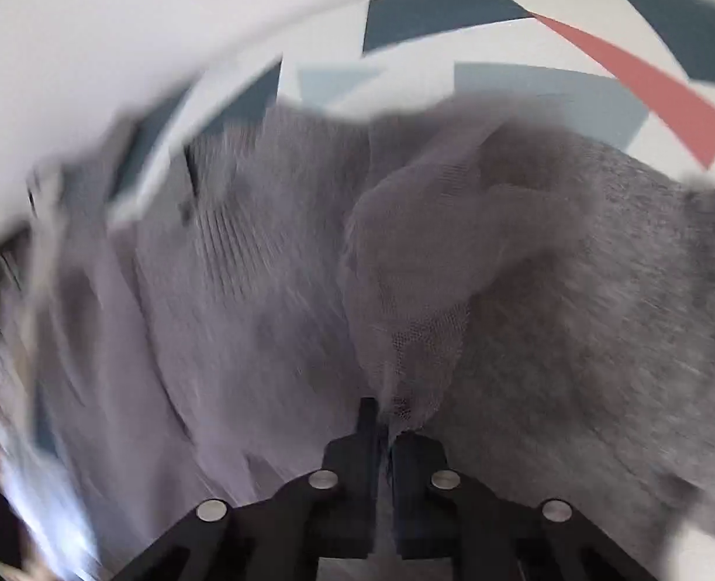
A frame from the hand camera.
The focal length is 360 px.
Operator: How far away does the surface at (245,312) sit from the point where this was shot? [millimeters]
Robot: 163
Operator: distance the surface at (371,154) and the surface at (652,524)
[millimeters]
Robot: 197
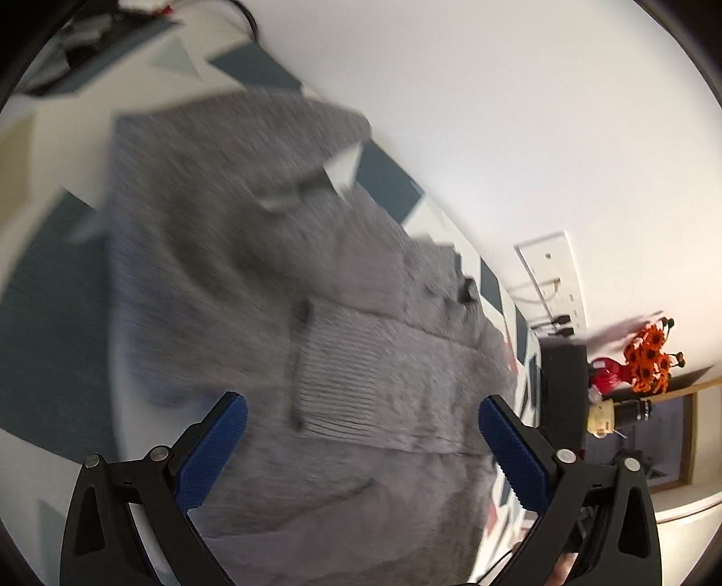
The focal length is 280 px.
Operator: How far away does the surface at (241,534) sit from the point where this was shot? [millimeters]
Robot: 105
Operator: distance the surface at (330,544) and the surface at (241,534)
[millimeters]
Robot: 63
